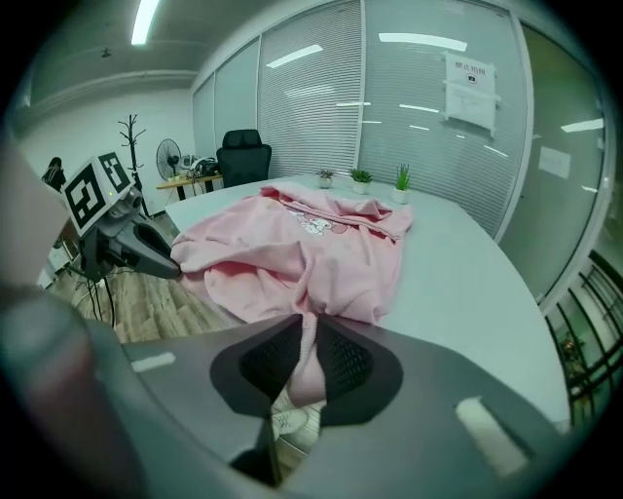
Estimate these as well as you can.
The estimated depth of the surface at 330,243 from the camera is 219 mm.
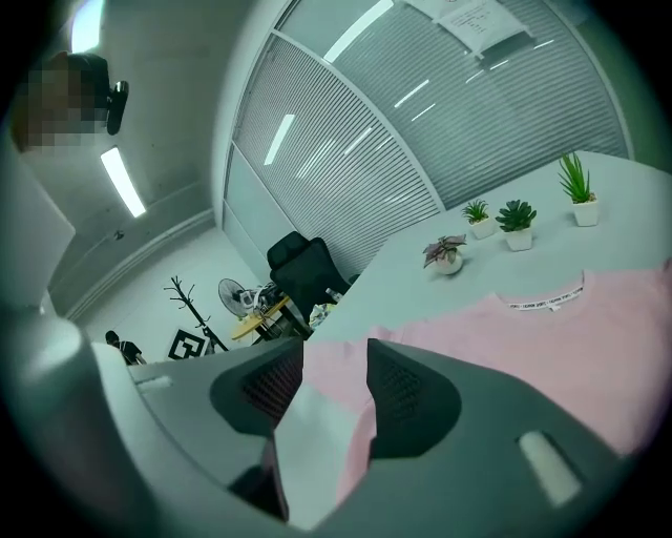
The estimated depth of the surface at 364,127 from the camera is 653 mm.
